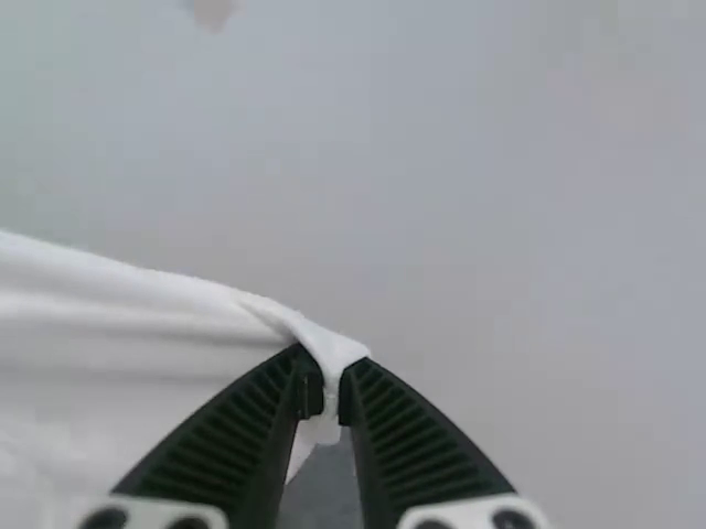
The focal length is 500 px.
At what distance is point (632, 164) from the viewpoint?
0.931ft

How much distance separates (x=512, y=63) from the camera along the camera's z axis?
0.988 ft

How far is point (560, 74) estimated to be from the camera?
11.53 inches

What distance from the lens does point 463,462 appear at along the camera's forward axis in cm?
8.9

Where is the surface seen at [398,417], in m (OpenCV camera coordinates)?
(0.007, 0.031, 0.101)

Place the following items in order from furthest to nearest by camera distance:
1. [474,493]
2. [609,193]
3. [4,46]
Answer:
[4,46]
[609,193]
[474,493]

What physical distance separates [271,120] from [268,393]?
11.08 inches

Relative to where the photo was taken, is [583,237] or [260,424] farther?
[583,237]

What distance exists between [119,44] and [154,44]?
29 mm

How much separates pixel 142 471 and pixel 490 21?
1.013 feet

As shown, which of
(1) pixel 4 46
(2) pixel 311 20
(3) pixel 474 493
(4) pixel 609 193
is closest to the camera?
(3) pixel 474 493

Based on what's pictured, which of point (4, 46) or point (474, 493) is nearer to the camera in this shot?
point (474, 493)

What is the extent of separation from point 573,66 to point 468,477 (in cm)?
27.5

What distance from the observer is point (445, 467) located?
0.292ft

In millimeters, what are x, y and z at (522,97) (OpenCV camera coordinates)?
(96, -101, 301)

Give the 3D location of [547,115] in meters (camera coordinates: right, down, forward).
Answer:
(0.110, -0.089, 0.297)

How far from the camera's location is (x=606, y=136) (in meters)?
0.29

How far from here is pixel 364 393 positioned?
0.11 meters

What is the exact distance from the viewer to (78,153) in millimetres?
393

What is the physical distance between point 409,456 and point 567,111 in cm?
26.3

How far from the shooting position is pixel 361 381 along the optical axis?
0.11 metres
